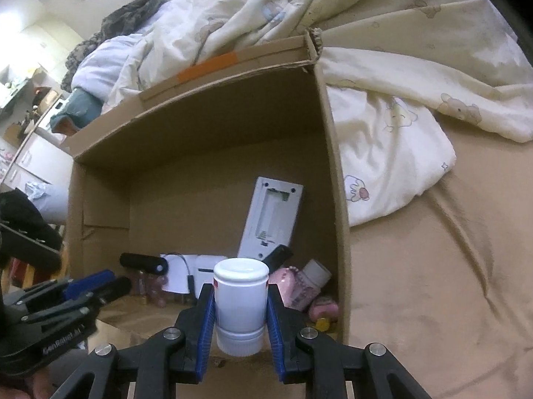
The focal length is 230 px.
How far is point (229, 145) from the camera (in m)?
0.24
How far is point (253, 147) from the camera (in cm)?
23.4
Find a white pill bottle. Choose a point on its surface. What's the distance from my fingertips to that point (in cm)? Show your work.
Where the fingertips would meet: at (242, 296), depth ≈ 12.9 cm
White pill bottle: at (239, 278), depth ≈ 10.0 cm
Ahead = object depth - fingertip depth = 10.0 - 12.9 = -2.9 cm
Right of the fingertips ≈ -0.2 cm
Down from the fingertips ≈ -1.7 cm
Distance = √(ahead² + right² + down²) = √((-2.9)² + (-0.2)² + (-1.7)²) = 3.4 cm
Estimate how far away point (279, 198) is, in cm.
20.3
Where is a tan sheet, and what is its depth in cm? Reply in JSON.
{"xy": [424, 255], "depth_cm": 16.2}
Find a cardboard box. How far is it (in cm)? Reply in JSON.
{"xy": [168, 168], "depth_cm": 28.0}
